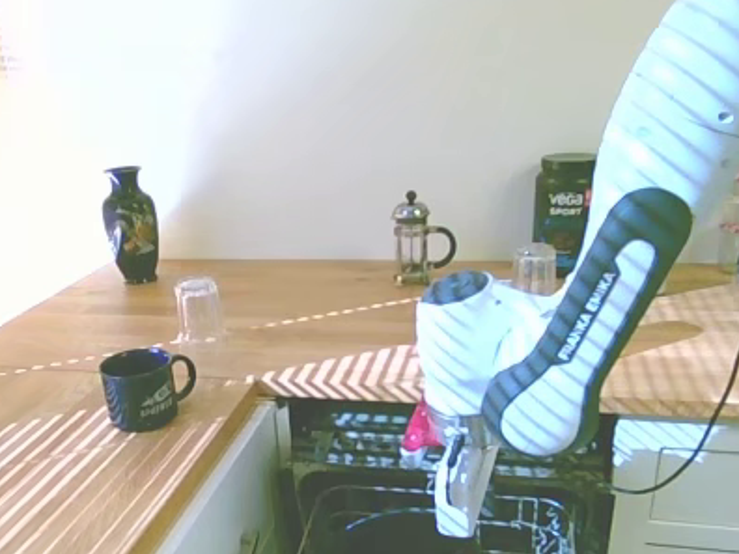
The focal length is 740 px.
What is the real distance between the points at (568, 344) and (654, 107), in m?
0.189
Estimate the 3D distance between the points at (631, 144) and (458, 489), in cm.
36.5
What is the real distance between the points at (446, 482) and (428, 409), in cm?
8.7
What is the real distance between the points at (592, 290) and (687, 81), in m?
0.160
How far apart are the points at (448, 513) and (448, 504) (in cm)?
1.2
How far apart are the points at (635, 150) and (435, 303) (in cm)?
22.6
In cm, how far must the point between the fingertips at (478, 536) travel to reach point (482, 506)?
4.2
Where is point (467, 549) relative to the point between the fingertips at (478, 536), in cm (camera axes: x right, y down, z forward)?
-2.6, 0.1, -5.6
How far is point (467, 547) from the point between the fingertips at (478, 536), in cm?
6.4
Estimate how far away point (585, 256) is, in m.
0.588
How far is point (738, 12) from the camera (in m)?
0.492
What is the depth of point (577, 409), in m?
0.626
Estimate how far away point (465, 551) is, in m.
0.856
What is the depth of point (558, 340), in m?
0.608
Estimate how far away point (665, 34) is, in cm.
53.3
